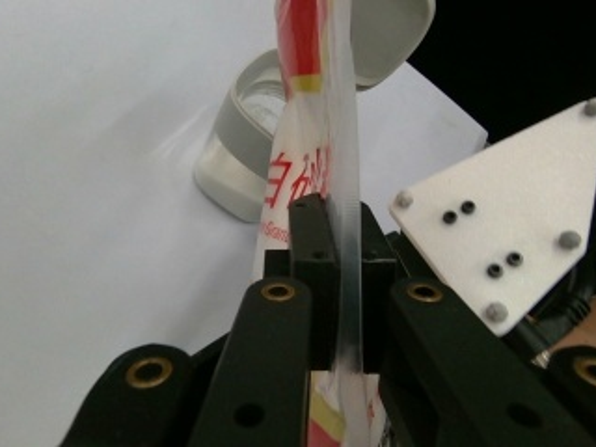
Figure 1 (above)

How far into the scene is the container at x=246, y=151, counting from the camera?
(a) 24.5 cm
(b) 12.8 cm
a
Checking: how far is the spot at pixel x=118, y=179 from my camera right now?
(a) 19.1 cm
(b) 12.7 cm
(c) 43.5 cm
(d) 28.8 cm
d
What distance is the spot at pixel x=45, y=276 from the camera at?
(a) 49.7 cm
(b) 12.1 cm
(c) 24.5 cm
c
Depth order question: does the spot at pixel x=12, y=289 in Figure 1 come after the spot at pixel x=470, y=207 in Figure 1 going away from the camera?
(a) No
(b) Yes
b
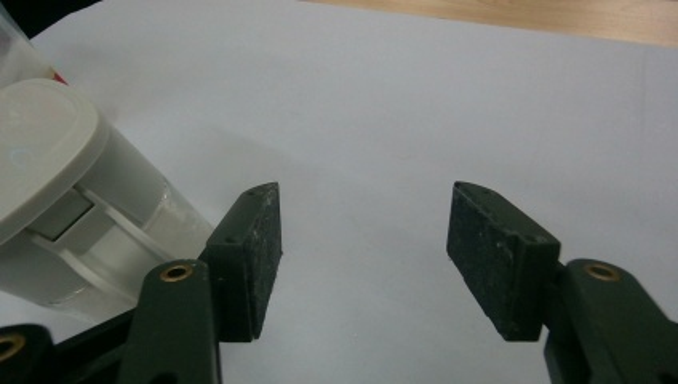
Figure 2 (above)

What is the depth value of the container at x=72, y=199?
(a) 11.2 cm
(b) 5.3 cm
a
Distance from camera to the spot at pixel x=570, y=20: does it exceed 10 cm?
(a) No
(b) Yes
b
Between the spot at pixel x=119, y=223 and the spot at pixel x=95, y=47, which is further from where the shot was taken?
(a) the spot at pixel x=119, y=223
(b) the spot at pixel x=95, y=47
b
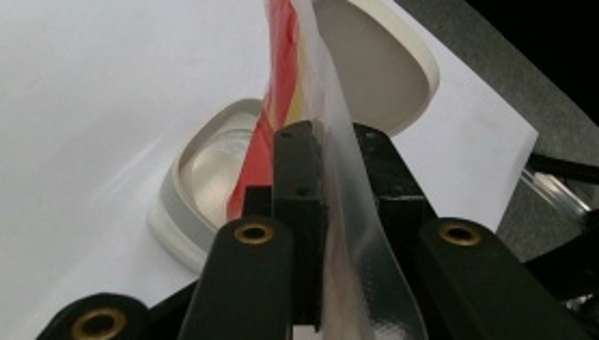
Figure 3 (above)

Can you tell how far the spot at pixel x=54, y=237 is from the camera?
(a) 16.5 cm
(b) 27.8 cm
b
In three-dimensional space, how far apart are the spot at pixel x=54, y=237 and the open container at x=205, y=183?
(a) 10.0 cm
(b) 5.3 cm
a
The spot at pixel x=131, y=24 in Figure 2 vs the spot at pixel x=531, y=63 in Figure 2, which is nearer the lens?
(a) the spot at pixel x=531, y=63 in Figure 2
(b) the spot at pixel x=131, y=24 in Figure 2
a
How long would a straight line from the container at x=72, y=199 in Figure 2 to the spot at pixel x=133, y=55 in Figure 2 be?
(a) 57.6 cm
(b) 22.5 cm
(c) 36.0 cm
c
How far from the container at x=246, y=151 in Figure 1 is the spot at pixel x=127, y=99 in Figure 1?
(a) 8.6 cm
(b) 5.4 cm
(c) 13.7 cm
c
